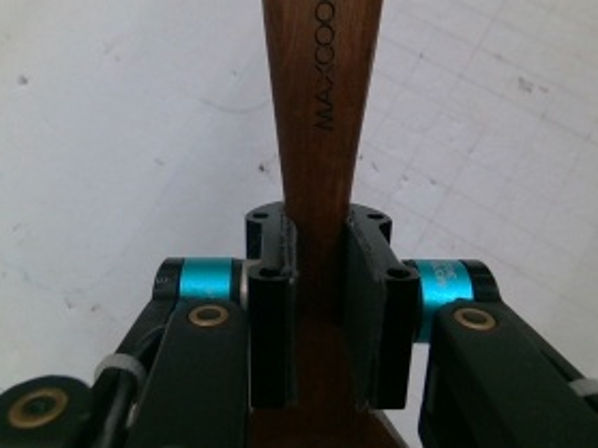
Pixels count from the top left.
The surface at (219, 127) and the wooden spatula at pixel (320, 125): distance (inches)? Round it. Use a full sentence. From the surface at (219, 127) to the wooden spatula at pixel (320, 125) it is 7 in.
What distance separates the wooden spatula at pixel (320, 125) from the camera (inches)? Round it. Use a full sentence. The distance between the lens and the wooden spatula at pixel (320, 125) is 3 in.
Tell me which of the surface at (219, 127) and the surface at (412, 299) is more distant from the lens. Use a full sentence. Of the pair the surface at (219, 127) and the surface at (412, 299), the one farther out is the surface at (219, 127).
Estimate how far from the lens the surface at (65, 333) is. Give it in inches. Round it. Use a full sentence. The distance from the camera to the surface at (65, 333) is 9 in.
Looking at this photo, what's the depth of the surface at (228, 226) (inches)? Round it. Tell me briefly. The depth of the surface at (228, 226) is 10 in.
In terms of distance to the camera, which is greater: the surface at (393, 363) or the surface at (138, 84)? Use a full sentence. Out of the surface at (393, 363) and the surface at (138, 84), the one further from the camera is the surface at (138, 84).
Compute the depth of the surface at (399, 269) in camera coordinates. Give it in inches. Round it. Use a full sentence. The surface at (399, 269) has a depth from the camera of 3 in.
how far is the surface at (65, 333) from the surface at (412, 299) in real life
Give it in inches. Round it. Use a full sentence. The surface at (412, 299) and the surface at (65, 333) sit about 8 in from each other.
